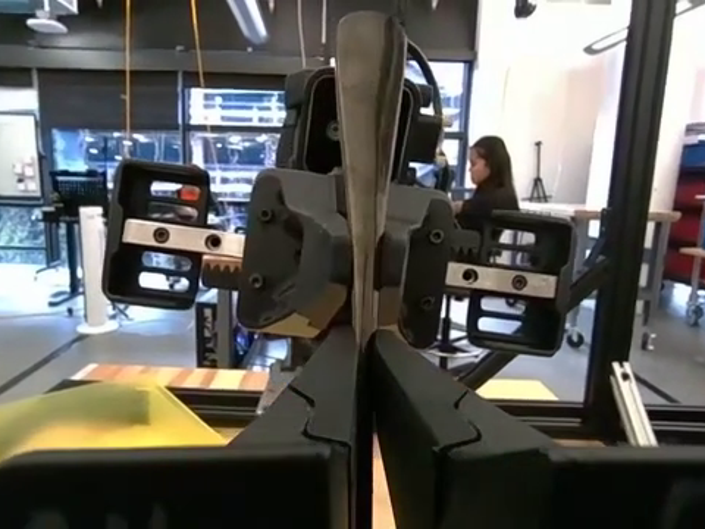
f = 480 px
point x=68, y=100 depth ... 4.31 meters.
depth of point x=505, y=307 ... 0.20 meters.
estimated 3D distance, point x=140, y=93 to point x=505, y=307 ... 4.94 meters.
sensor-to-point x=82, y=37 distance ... 4.25 meters.
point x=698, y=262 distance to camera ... 3.87 meters.
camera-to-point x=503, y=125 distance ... 4.81 meters.
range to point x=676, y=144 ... 4.11 meters.
